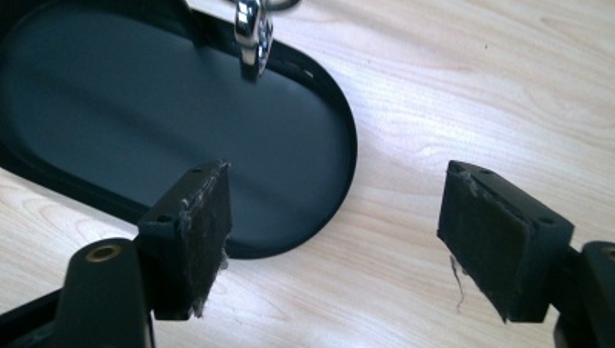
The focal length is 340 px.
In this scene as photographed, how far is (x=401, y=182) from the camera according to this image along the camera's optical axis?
0.256m

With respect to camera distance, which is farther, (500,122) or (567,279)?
(500,122)

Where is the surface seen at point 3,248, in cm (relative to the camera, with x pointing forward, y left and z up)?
(25.1, 22.8, -5.6)

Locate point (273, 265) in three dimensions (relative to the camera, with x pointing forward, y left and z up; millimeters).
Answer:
(249, 25, -68)

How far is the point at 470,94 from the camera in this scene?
0.863ft

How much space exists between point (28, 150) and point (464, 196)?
30.7cm

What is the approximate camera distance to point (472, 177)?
88mm

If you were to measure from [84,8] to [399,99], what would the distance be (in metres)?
0.263

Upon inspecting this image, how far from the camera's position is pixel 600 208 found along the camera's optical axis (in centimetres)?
25.4

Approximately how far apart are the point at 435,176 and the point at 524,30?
0.469 feet

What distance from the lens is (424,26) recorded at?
26.9cm

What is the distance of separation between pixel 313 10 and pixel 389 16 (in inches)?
2.42

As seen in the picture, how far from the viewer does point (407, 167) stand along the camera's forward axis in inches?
10.12

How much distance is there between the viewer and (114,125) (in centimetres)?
25.8

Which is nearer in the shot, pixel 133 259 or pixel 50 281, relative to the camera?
pixel 133 259

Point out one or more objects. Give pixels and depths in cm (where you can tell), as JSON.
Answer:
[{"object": "key ring", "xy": [252, 25]}, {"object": "tray", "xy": [339, 177], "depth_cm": 25.4}]

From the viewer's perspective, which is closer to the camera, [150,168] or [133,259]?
[133,259]

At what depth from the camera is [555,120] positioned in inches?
10.28
